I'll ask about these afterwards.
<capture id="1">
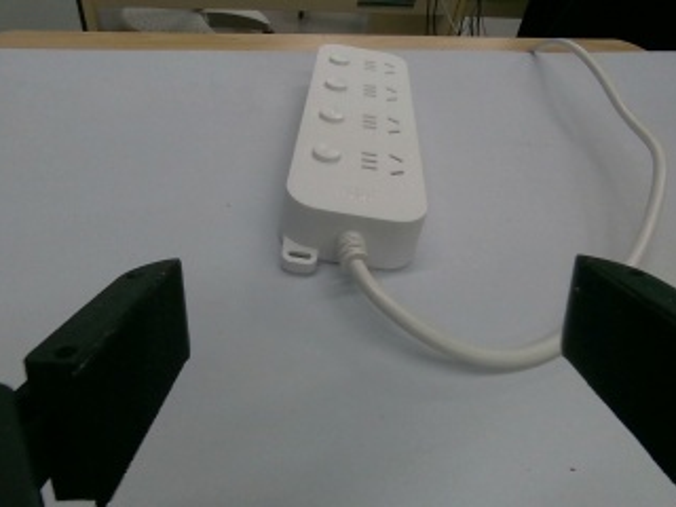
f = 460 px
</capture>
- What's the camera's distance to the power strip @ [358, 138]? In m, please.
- 0.251 meters
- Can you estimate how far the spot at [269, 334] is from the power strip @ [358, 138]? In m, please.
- 0.121 meters
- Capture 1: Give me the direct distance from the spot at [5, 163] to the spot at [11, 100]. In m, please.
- 0.071 meters
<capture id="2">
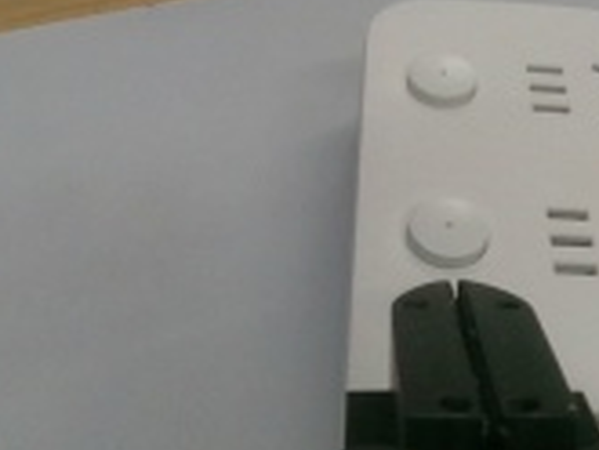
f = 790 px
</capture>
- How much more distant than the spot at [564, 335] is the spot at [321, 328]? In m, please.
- 0.039 meters
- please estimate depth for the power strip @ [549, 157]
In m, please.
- 0.152 meters
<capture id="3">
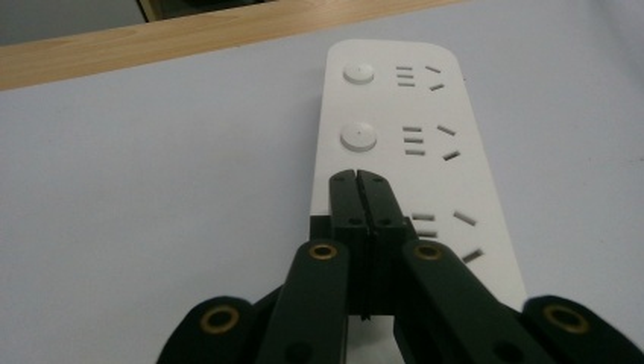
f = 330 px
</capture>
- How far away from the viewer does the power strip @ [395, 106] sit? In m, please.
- 0.145 meters
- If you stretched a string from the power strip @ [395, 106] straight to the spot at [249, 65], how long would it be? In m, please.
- 0.112 meters
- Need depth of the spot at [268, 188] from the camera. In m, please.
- 0.157 meters
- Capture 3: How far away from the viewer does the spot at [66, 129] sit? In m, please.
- 0.178 meters
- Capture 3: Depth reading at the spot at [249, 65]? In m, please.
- 0.213 meters
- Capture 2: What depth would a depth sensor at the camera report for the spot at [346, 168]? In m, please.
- 0.195 meters
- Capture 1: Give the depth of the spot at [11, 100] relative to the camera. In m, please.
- 0.281 meters
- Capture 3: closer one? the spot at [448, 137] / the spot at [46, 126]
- the spot at [448, 137]
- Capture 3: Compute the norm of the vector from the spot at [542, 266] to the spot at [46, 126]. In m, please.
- 0.255 meters
